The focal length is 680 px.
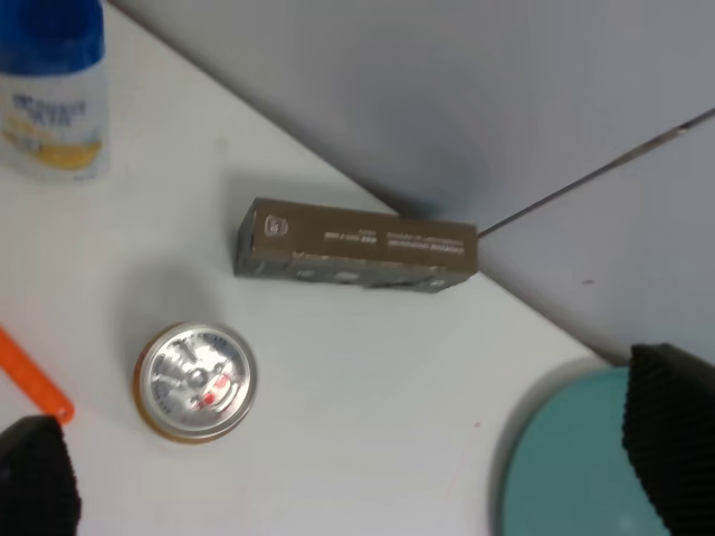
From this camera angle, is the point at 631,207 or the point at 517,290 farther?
the point at 517,290

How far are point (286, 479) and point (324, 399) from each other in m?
0.054

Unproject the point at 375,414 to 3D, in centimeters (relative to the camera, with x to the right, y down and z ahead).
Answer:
(1.0, 9.5, 44.3)

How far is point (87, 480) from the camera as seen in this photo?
385 mm

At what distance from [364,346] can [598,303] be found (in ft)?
0.533

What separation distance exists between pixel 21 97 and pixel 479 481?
35.5 cm

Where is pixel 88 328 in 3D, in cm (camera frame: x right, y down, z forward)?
(-16.1, 3.6, 40.6)

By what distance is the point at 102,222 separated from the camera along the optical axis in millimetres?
424

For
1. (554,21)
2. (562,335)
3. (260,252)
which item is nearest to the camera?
(554,21)

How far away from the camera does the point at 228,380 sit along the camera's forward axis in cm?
36.4

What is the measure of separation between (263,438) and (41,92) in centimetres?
22.8

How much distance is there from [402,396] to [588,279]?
0.474ft

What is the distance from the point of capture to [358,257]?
15.56 inches

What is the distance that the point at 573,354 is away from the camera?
50.5 centimetres

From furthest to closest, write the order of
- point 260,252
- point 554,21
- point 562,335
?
point 562,335
point 260,252
point 554,21

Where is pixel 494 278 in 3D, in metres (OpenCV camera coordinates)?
(0.101, 0.007, 0.512)

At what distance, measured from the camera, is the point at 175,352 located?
358 millimetres

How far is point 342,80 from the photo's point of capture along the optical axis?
1.354 feet

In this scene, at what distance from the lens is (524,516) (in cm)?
45.3

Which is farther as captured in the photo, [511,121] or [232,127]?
[232,127]

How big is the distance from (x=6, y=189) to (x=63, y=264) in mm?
56

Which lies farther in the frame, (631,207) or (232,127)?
(232,127)

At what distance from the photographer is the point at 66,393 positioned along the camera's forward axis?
39.4 centimetres
